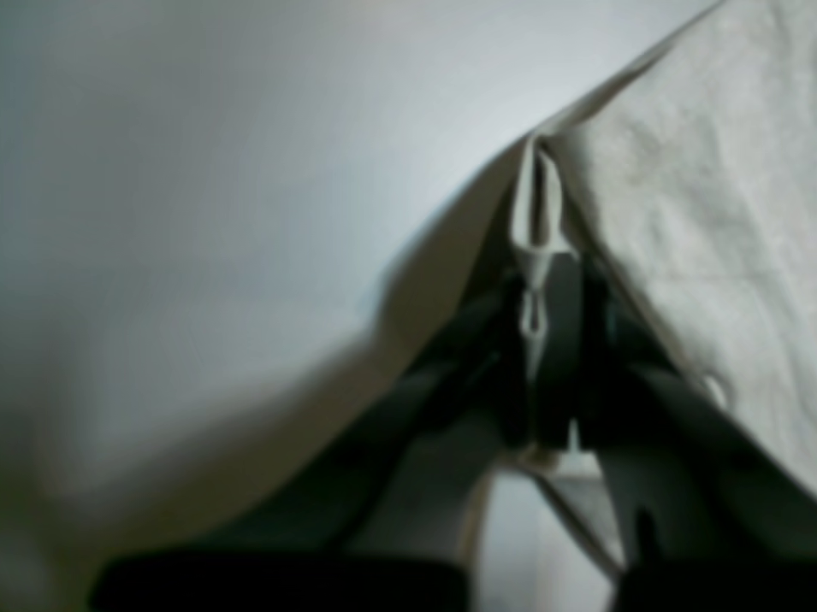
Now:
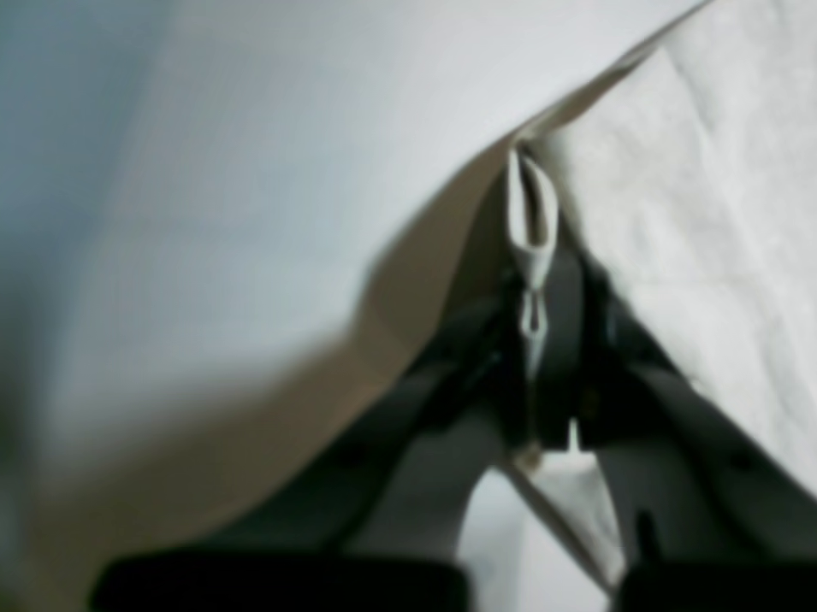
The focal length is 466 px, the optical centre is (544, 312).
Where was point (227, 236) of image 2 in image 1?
out of view
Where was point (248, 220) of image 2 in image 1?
out of view
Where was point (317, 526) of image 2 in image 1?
on the gripper
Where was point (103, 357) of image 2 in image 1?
out of view
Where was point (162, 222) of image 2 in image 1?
out of view
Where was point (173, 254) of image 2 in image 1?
out of view
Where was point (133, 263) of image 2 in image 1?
out of view
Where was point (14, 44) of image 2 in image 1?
out of view
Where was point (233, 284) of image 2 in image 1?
out of view
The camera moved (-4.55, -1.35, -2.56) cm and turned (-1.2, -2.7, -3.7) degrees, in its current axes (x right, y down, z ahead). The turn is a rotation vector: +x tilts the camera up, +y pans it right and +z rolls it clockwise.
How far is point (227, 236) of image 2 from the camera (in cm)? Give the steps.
Match in image 1: out of view, so can't triangulate
Depth by eye ≈ 12.2 cm
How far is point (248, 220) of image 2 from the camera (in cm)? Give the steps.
Match in image 1: out of view, so can't triangulate
Depth by eye ≈ 12.3 cm
